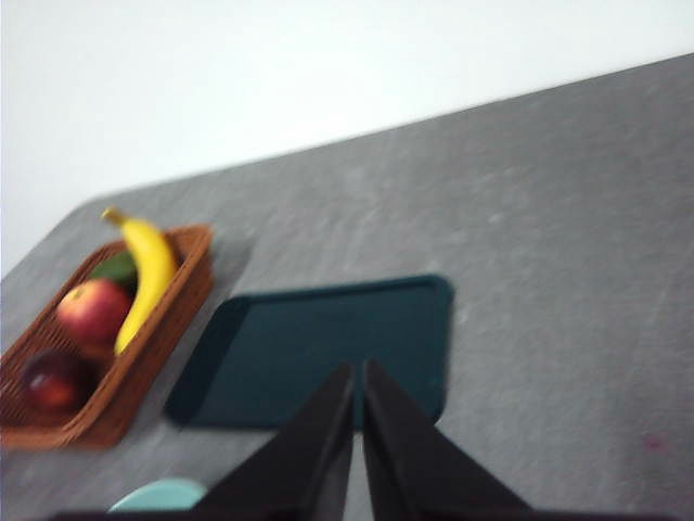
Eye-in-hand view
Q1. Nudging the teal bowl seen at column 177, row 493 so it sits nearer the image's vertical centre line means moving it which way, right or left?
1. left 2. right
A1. 2

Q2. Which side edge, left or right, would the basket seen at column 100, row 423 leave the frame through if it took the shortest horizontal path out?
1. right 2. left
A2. 2

